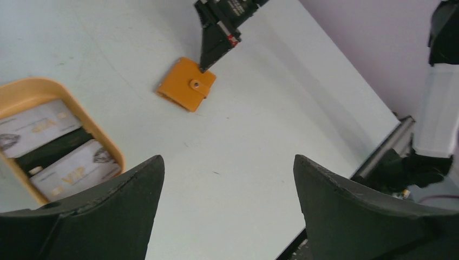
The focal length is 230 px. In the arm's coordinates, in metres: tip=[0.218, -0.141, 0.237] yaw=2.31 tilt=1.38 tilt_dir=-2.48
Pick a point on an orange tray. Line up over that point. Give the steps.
Orange tray: at (31, 91)
Going straight down, the gripper lands at: (170, 211)
Error right in the picture ≈ -0.210 m
Error up in the picture ≈ 0.142 m
Picture right, in the arm's axes = (cos(yaw), sin(yaw)) = (cos(2.31), sin(2.31)) = (-0.674, 0.739)
Picture up, in the arm's axes = (-sin(yaw), cos(yaw)) = (-0.739, -0.674)
Move = error right × picture right + error up × picture up = -0.210 × (-0.674, 0.739) + 0.142 × (-0.739, -0.674) = (0.037, -0.251) m
New position = tip + move = (0.218, -0.141) + (0.037, -0.251) = (0.255, -0.392) m
Distance to move = √(0.037² + (-0.251)²) = 0.254 m
Lined up before moving (within 0.02 m)? 0.254 ≥ 0.02, so no
